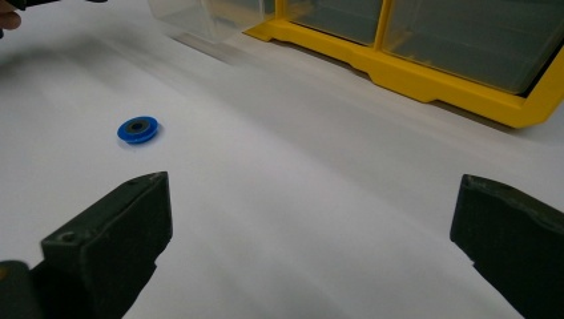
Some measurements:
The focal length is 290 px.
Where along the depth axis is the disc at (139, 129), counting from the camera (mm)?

The disc at (139, 129) sits about 219mm away.

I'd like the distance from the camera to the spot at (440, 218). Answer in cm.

The spot at (440, 218) sits about 16.6cm away.

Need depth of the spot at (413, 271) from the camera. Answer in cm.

About 14.5cm.

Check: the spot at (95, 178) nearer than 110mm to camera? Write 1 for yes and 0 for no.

0

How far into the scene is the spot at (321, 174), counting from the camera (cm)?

The depth is 19.1cm.

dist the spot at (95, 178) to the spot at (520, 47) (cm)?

I'd say 29.8cm.

